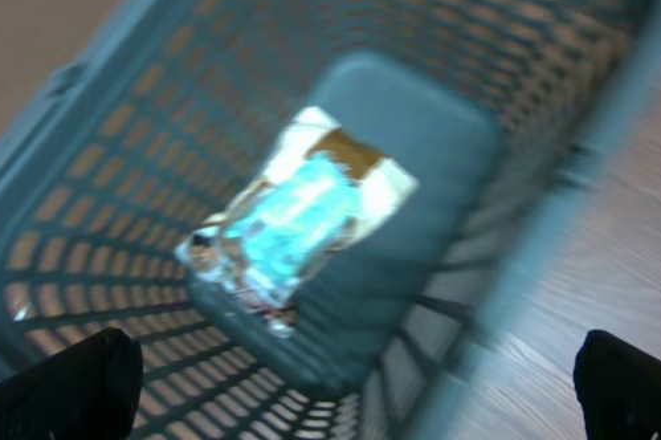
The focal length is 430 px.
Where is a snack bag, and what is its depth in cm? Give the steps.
Location: (329, 190)
Endpoints: (230, 295), (360, 143)
Apparent size = √((360 - 230)² + (295 - 143)²) = 200 px
Actual size ≈ 21.4 cm
Depth = focal length · actual size / apparent size = 430 · 21.4 / 200 = 46.0 cm
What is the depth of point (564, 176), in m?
0.211
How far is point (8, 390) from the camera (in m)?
0.064
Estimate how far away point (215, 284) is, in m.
0.457
